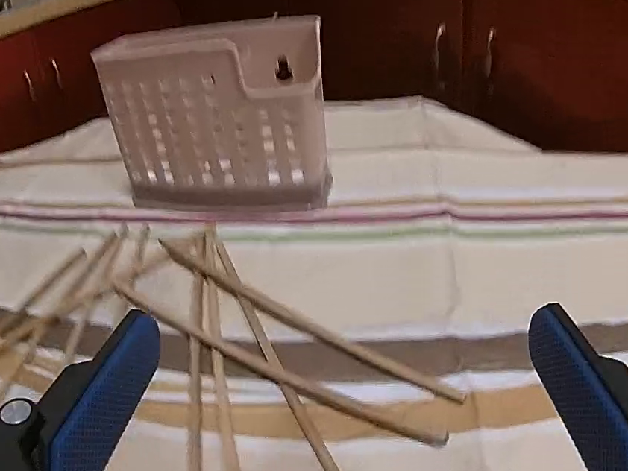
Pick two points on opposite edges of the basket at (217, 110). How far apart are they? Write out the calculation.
Real size: about 15.6 cm
Edge pixels: (204, 25), (217, 208)
Size in the image = sqrt((217 - 204)^2 + (208 - 25)^2) = 183 px
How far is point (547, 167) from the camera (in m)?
0.411
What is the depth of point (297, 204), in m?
0.375
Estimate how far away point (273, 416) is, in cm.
21.7
